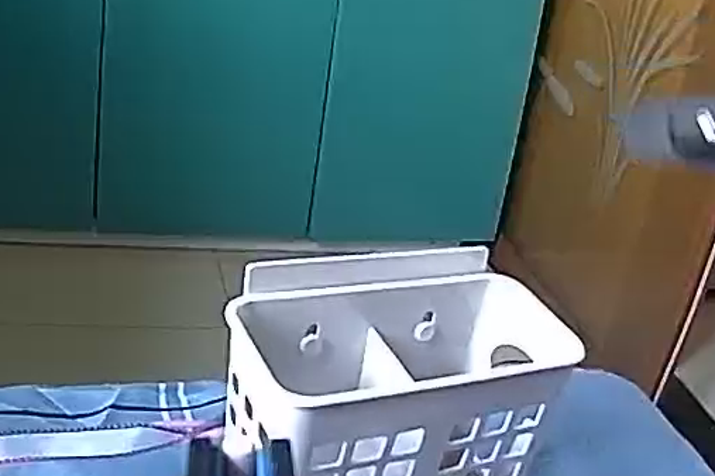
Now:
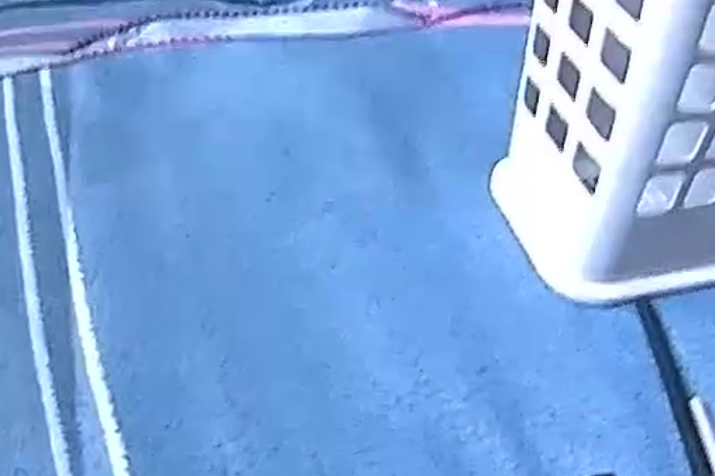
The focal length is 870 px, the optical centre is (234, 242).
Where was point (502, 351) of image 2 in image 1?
out of view
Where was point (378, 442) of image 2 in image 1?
out of view
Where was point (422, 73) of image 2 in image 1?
out of view
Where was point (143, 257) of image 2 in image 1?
out of view
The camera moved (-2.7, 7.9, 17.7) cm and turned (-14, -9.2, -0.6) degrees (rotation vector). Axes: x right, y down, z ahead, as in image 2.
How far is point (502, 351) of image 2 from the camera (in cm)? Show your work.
In image 1: out of view, so can't triangulate
Depth by eye ≈ 22.4 cm
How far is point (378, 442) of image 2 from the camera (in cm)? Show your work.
In image 1: out of view, so can't triangulate
Depth by eye ≈ 20.2 cm
